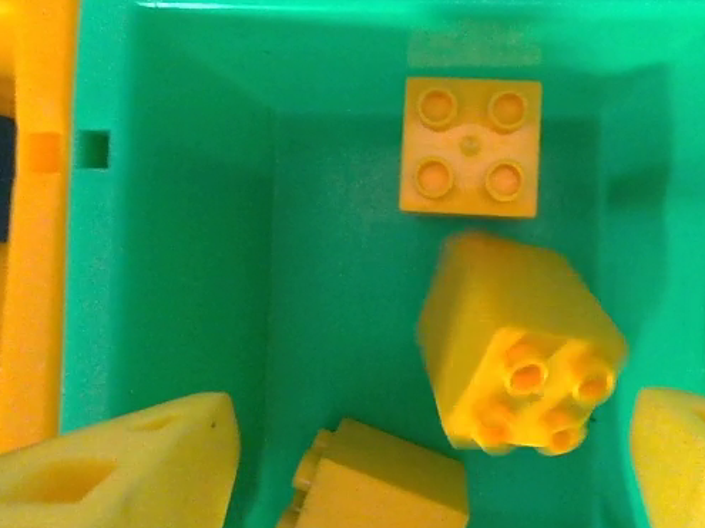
Q: The orange brick near (473, 130) less wide than 0.59 inches?
A: no
Q: What's the camera's distance to the orange brick near (473, 130)? Use a full sentence.
A: Relative to the camera, the orange brick near (473, 130) sits at a depth of 5.0 inches.
Q: i need the depth for the yellow bin
Use a full sentence.
A: Measured from the camera, the yellow bin is 3.8 inches away.
